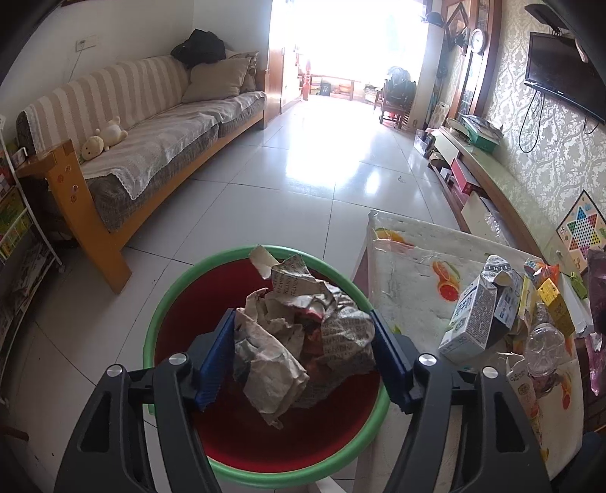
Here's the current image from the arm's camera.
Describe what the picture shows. A gripper is positioned over crumpled newspaper in a round tub, in a bright living room with a sofa, a table holding cartons and packaging, and a wall-mounted TV.
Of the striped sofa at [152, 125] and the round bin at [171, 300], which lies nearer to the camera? round bin
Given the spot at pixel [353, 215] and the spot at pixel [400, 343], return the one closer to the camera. spot at pixel [400, 343]
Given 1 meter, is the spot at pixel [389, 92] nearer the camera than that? nope
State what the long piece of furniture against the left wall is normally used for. Sitting or lounging on
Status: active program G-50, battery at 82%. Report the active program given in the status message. The active program is G-50.
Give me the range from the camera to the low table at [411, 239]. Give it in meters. 0.352
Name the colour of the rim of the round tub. The rim of the tub is green.
